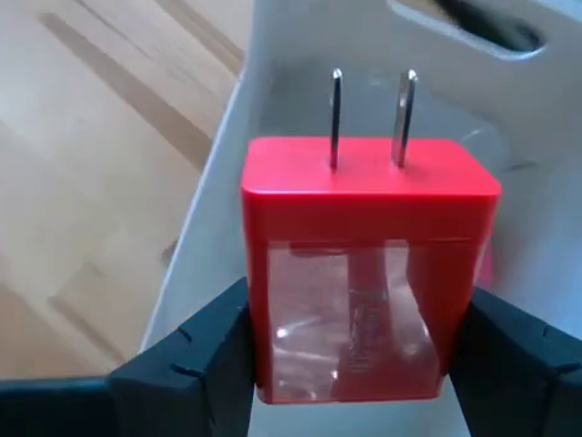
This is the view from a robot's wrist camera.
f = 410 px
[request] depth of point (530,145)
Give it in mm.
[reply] 190 mm
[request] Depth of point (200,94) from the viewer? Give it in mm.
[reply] 200 mm
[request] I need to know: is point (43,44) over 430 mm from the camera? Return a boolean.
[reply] False
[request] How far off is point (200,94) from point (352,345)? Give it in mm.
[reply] 156 mm
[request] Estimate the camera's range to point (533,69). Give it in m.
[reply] 0.167 m
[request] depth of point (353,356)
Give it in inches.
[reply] 3.3 in
